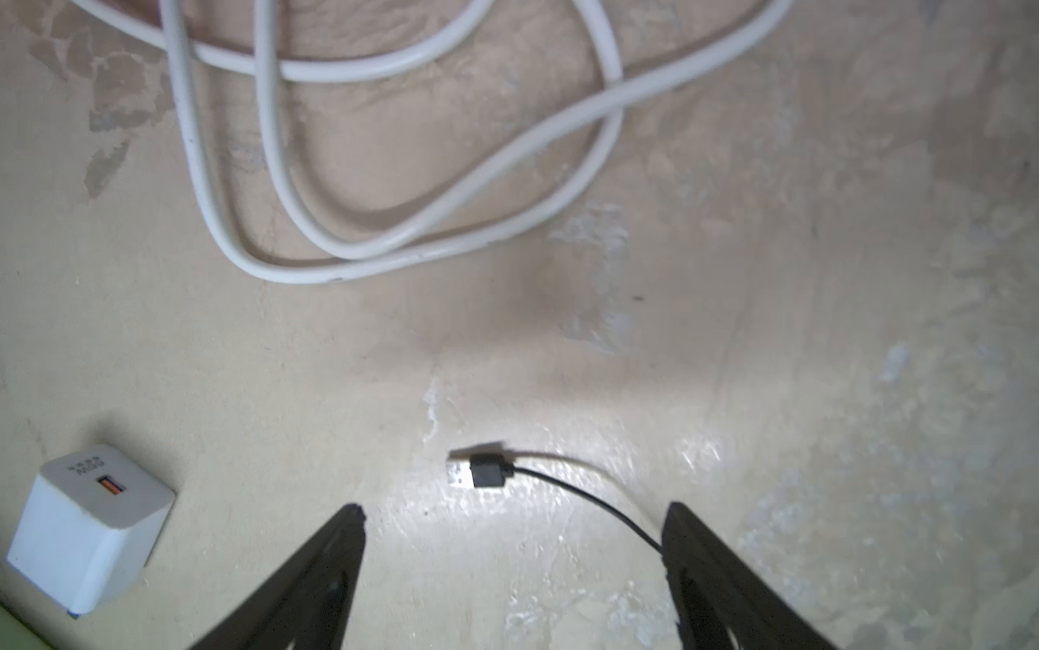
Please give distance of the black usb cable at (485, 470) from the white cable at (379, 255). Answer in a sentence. They're about 3.8 inches apart.
